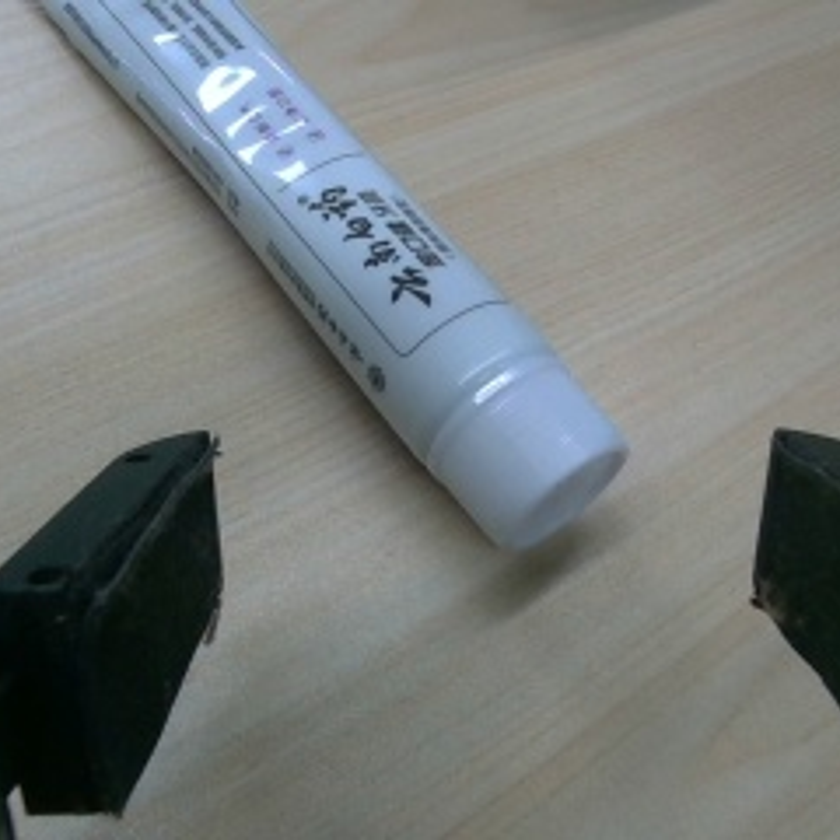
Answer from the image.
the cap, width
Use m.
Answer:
0.026 m
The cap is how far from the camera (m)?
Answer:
0.115 m
